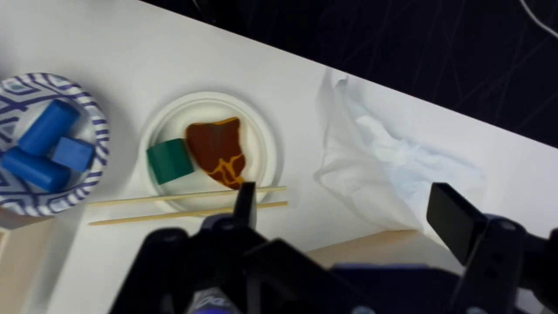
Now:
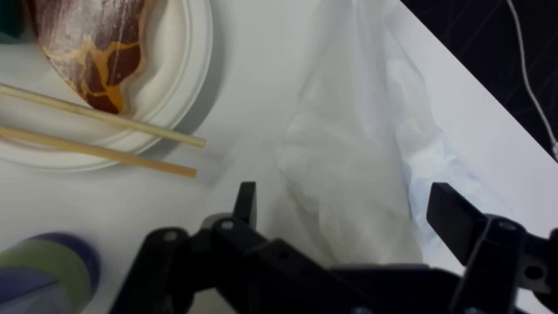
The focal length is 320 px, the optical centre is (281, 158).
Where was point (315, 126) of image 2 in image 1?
[336, 159]
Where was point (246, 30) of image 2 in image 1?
[285, 126]
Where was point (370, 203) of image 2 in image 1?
[379, 188]
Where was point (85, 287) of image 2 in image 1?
hidden
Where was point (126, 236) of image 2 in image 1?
hidden
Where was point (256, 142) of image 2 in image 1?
[309, 177]
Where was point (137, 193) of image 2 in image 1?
[262, 222]
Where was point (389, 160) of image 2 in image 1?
[382, 162]
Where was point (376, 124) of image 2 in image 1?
[368, 145]
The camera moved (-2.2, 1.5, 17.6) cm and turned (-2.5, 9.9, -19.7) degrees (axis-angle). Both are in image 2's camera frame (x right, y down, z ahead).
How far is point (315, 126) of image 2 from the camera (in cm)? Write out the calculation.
Same point in image 1: (336, 159)
Lens distortion: small
Corrected for the turn = (336, 159) rotated by (2.5, -9.9, 19.7) degrees = (280, 154)
Shift in x = 280 - 315 = -35 px
Pixels from centre = 280 - 281 = -1 px
Depth = (focal length * move right - pixels from centre * move ahead) / shift = (320 * (-2.2) - (-1) * 17.6) / (-35) = (-704 - (-17.6)) / (-35) = -686.4 / (-35) = 19.6 cm
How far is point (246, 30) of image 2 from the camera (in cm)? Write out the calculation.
Same point in image 1: (285, 126)
Lens distortion: small
Corrected for the turn = (285, 126) rotated by (2.5, -9.9, 19.7) degrees = (243, 105)
Shift in y = 105 - 30 = 75 px
Pixels from centre = 105 - 158 = -53 px
Depth = (focal length * move down - pixels from centre * move ahead) / shift = (320 * 1.5 - (-53) * 17.6) / 75 = (480 - (-932.8)) / 75 = 1412.8 / 75 = 18.8 cm
